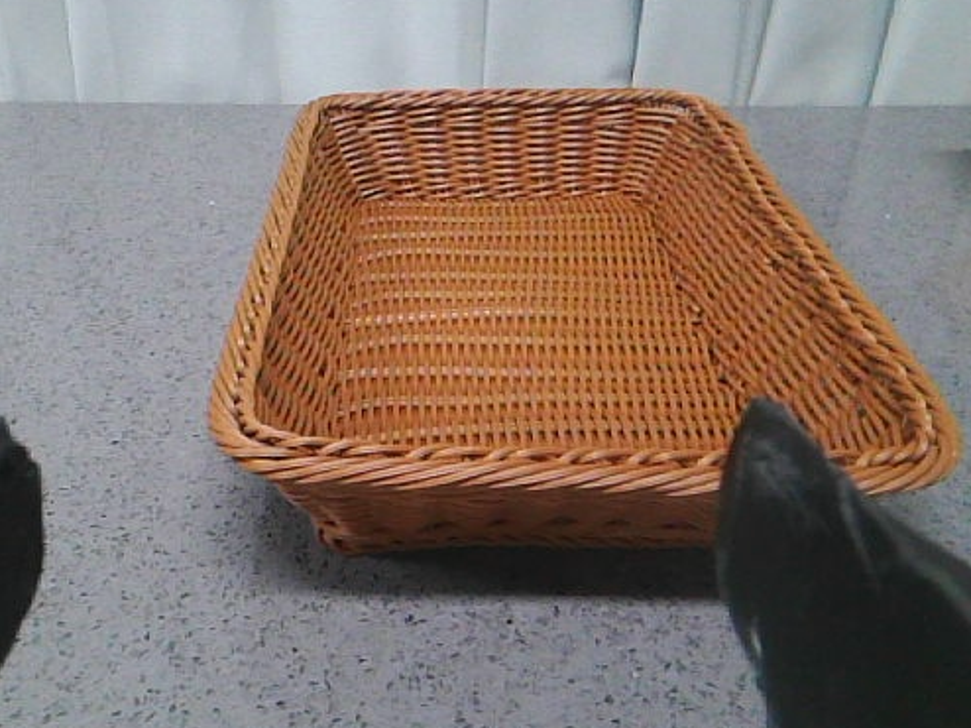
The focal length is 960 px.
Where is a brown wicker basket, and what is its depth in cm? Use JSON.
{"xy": [519, 302], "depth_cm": 47.6}
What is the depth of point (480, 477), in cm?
28.7
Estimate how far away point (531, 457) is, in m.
0.293
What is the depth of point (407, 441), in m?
0.385
